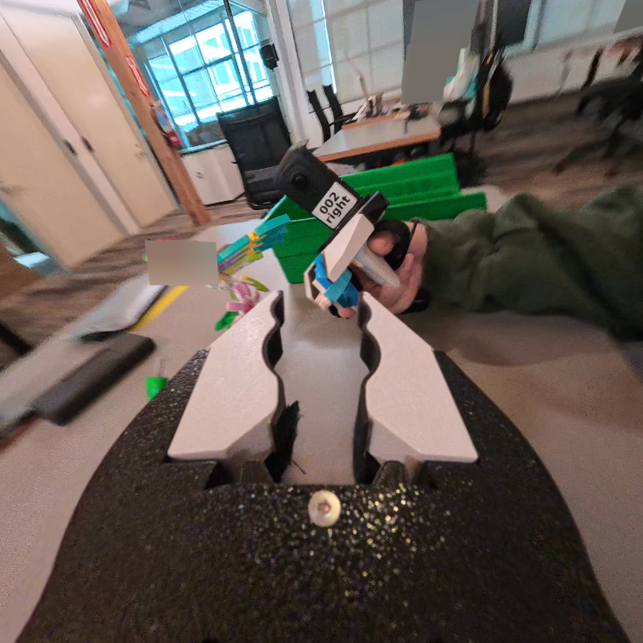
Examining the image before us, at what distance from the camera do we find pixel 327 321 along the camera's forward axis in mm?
346

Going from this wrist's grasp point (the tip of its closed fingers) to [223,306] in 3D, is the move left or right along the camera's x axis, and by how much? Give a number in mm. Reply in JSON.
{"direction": "left", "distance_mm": 157}

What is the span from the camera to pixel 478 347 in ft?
0.875

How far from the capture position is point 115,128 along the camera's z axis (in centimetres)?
384.3

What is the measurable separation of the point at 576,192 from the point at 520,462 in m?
2.834

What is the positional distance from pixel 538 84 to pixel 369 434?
677.1 centimetres

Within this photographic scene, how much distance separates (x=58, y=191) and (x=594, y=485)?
4791mm

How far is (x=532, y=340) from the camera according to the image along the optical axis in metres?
0.259

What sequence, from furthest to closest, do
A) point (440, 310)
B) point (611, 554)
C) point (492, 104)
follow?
point (492, 104), point (440, 310), point (611, 554)

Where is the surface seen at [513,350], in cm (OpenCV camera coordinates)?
(18.1, 2.7, 25.5)

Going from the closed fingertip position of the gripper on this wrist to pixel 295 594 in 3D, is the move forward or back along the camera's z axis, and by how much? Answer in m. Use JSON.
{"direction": "back", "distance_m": 0.112}

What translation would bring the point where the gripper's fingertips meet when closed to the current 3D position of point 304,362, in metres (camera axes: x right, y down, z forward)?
(-0.019, 0.060, 0.148)

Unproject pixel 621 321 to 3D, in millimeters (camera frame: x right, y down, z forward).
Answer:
(269, 0, 243)

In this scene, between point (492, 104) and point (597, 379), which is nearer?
point (597, 379)

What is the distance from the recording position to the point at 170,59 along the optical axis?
4.600m

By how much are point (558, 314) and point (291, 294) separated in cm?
32.5

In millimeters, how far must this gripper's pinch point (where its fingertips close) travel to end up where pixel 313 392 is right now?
142

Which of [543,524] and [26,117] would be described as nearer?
[543,524]

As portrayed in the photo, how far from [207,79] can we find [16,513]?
6551 millimetres

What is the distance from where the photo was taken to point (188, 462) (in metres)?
0.061

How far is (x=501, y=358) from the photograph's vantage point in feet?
0.823

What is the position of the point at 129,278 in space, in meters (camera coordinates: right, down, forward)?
(-1.844, -0.411, 2.595)

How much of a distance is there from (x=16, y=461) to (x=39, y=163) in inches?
175.23

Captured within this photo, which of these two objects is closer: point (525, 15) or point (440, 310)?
point (440, 310)

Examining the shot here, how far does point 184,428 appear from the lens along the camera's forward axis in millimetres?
68

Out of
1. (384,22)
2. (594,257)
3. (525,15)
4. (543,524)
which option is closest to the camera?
(543,524)

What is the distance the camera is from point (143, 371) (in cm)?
34.5
